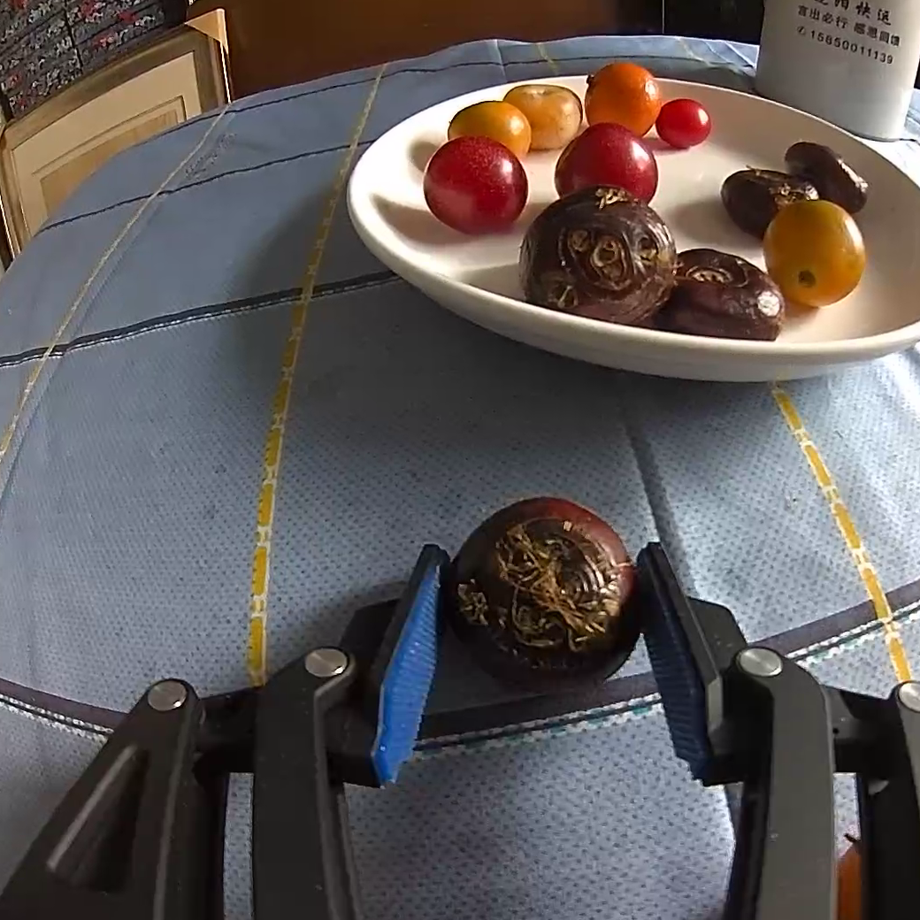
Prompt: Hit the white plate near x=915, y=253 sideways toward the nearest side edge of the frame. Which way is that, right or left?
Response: Right.

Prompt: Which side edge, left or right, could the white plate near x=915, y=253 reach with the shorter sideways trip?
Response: Right.

